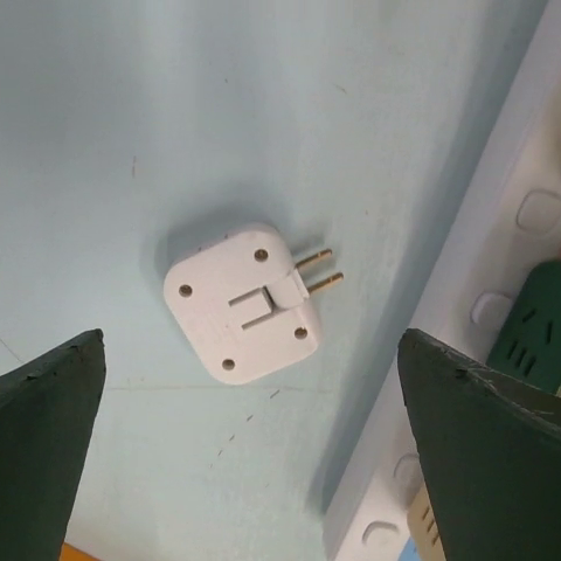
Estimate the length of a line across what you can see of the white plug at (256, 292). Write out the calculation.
Physical size ≈ 6.5 cm
Edge pixels: (228, 234), (290, 363)
Size in the image = √((290 − 228)² + (363 − 234)²) = 143 px
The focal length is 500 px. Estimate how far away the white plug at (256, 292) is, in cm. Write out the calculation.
Distance from the camera = focal length × physical size / size in the image = 500 × 6.5 / 143 = 22.7 cm
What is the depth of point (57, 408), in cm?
11.3
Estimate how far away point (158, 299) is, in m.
0.234
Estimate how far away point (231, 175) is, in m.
0.213
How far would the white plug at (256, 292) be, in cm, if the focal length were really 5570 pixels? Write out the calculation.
Distance from the camera = focal length × physical size / size in the image = 5570 × 6.5 / 143 = 253.2 cm
